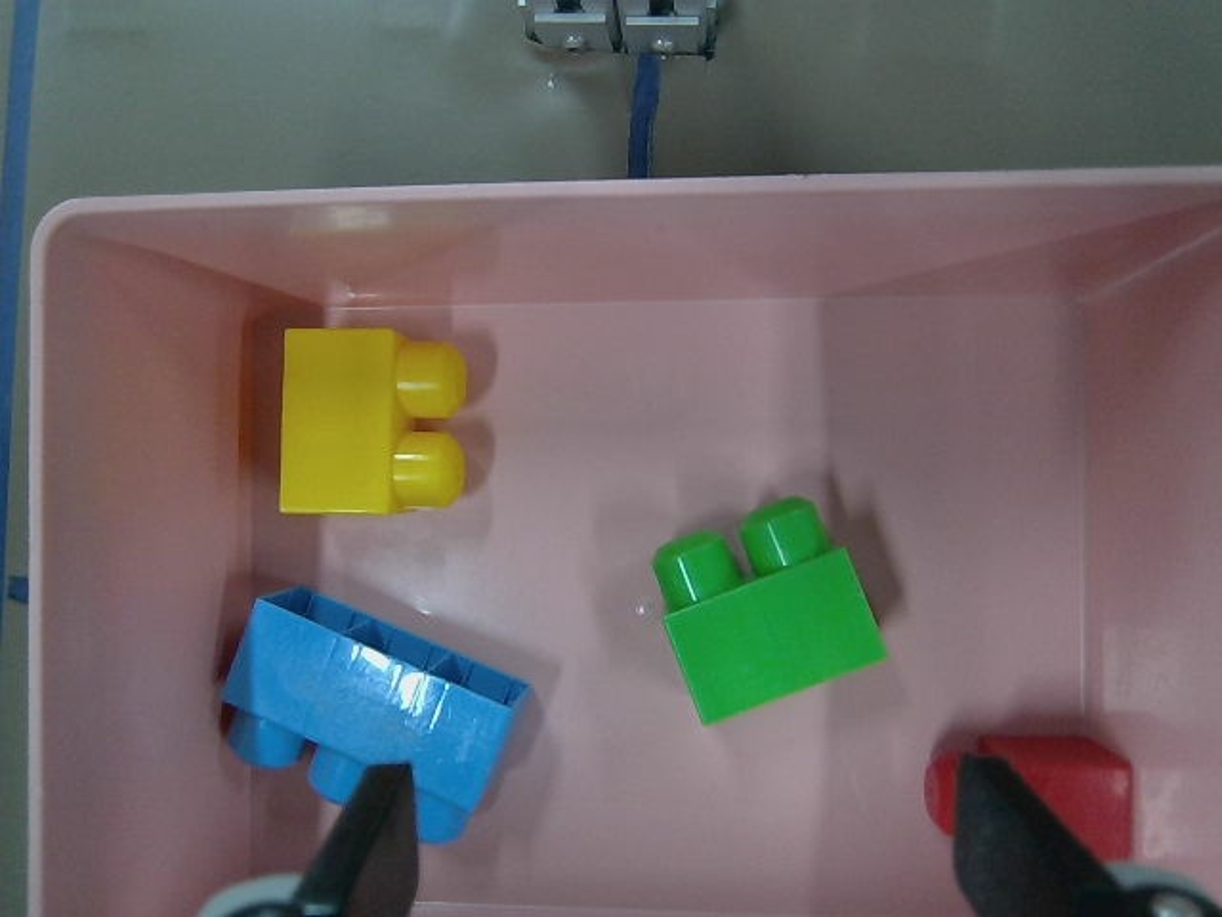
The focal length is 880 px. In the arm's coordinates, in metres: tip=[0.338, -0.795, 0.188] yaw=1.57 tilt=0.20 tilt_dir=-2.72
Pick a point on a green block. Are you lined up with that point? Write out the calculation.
Green block: at (753, 640)
Going straight down, the gripper lands at: (688, 677)
Error right in the picture ≈ 0.021 m
Error up in the picture ≈ 0.012 m
Picture right, in the arm's axes = (cos(yaw), sin(yaw)) = (cos(1.57), sin(1.57)) = (0.001, 1.000)
Picture up, in the arm's axes = (-sin(yaw), cos(yaw)) = (-1.000, 0.001)
Move = error right × picture right + error up × picture up = 0.021 × (0.001, 1.000) + 0.012 × (-1.000, 0.001) = (-0.012, 0.021) m
New position = tip + move = (0.338, -0.795) + (-0.012, 0.021) = (0.326, -0.774) m
Distance to move = √((-0.012)² + 0.021²) = 0.024 m
Lined up (within 0.02 m)? 0.024 ≥ 0.02, so no
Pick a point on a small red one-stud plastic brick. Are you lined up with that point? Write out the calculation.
Small red one-stud plastic brick: at (1079, 778)
Going straight down, the gripper lands at: (688, 677)
Error right in the picture ≈ 0.122 m
Error up in the picture ≈ -0.033 m
Picture right, in the arm's axes = (cos(yaw), sin(yaw)) = (cos(1.57), sin(1.57)) = (0.001, 1.000)
Picture up, in the arm's axes = (-sin(yaw), cos(yaw)) = (-1.000, 0.001)
Move = error right × picture right + error up × picture up = 0.122 × (0.001, 1.000) + (-0.033) × (-1.000, 0.001) = (0.033, 0.122) m
New position = tip + move = (0.338, -0.795) + (0.033, 0.122) = (0.371, -0.673) m
Distance to move = √(0.033² + 0.122²) = 0.126 m
Lined up (within 0.02 m)? 0.126 ≥ 0.02, so no
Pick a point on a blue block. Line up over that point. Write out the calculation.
Blue block: at (325, 677)
Going straight down, the gripper lands at: (688, 677)
Error right in the picture ≈ -0.120 m
Error up in the picture ≈ 0.001 m
Picture right, in the arm's axes = (cos(yaw), sin(yaw)) = (cos(1.57), sin(1.57)) = (0.001, 1.000)
Picture up, in the arm's axes = (-sin(yaw), cos(yaw)) = (-1.000, 0.001)
Move = error right × picture right + error up × picture up = -0.120 × (0.001, 1.000) + 0.001 × (-1.000, 0.001) = (-0.001, -0.120) m
New position = tip + move = (0.338, -0.795) + (-0.001, -0.120) = (0.337, -0.915) m
Distance to move = √((-0.001)² + (-0.120)²) = 0.120 m
Lined up already (within 0.02 m)? 0.120 ≥ 0.02, so no
